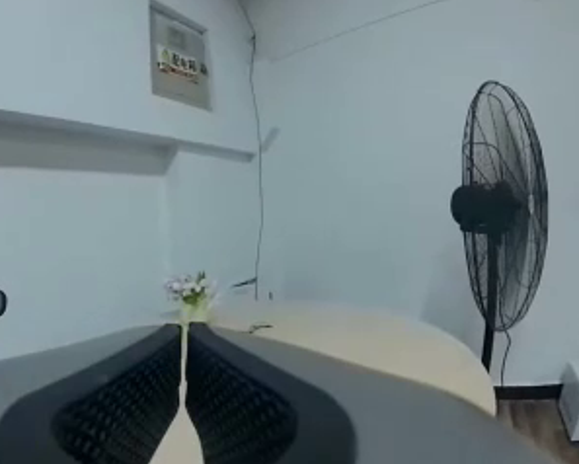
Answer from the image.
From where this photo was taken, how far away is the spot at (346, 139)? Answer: Looks like 176.9 cm.
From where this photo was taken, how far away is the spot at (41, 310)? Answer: Looks like 83.5 cm.
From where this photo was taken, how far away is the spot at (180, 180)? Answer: Looks like 136.3 cm.
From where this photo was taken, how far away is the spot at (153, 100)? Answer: Looks like 113.5 cm.
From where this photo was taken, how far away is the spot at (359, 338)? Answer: Looks like 86.8 cm.
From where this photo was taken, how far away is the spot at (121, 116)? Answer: Looks like 98.6 cm.
